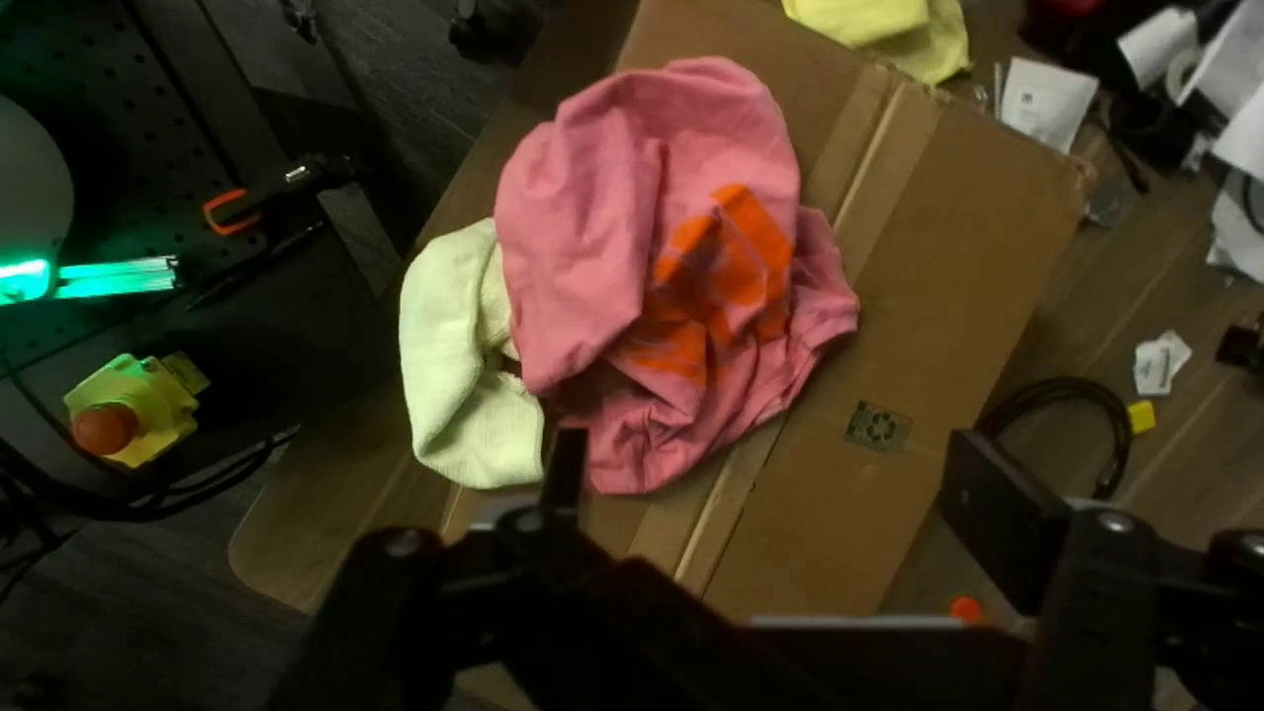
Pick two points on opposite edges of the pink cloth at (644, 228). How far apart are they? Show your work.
Real size ≈ 25.7 cm
Edges: (585, 90), (734, 438)
Apparent size = √((734 − 585)² + (438 − 90)²) = 379 px
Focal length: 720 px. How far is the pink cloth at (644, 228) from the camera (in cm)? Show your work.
Depth = focal length × real size ÷ apparent size = 720 × 25.7 ÷ 379 = 48.8 cm
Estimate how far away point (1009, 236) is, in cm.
52.6
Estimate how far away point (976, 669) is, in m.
0.087
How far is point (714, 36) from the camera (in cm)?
46.3
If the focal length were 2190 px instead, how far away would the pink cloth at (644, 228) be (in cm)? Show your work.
Depth = focal length × real size ÷ apparent size = 2190 × 25.7 ÷ 379 = 148.5 cm
